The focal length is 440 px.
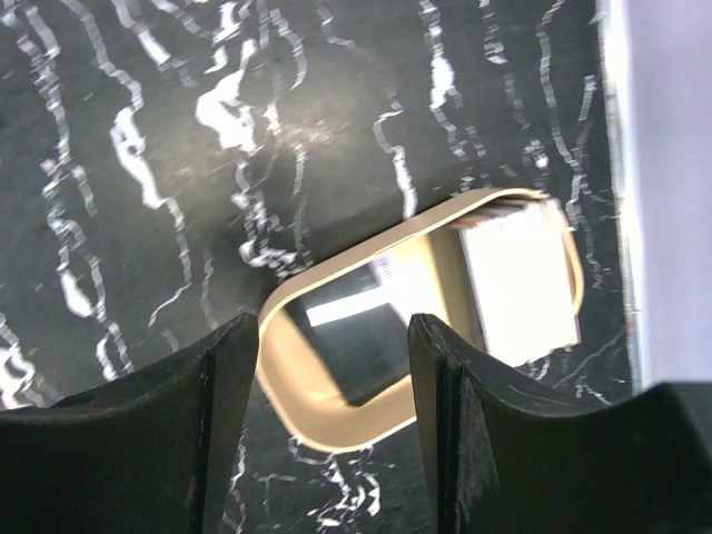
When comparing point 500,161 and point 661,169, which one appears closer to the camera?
point 500,161

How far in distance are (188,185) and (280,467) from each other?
0.624ft

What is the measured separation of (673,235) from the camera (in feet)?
1.038

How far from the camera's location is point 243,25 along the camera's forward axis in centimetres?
22.9

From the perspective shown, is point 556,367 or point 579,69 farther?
point 556,367

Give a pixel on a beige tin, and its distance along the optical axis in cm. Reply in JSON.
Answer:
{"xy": [287, 379], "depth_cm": 26.0}

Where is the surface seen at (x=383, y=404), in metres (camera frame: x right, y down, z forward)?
(0.017, 0.083, 0.272)

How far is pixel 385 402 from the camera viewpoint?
0.274 m

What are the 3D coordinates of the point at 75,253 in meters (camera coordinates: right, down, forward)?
(-0.153, -0.010, 0.236)

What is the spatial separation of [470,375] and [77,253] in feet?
0.770

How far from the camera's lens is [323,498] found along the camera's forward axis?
30.3cm

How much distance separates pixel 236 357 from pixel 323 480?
0.222 meters

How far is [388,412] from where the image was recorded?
0.265m

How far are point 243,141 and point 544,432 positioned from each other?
23.1 centimetres

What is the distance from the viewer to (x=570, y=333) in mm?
241

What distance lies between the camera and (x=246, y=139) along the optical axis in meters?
0.242

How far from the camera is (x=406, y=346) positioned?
0.277m

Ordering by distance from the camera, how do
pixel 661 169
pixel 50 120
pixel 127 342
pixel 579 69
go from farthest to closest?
pixel 661 169
pixel 579 69
pixel 127 342
pixel 50 120
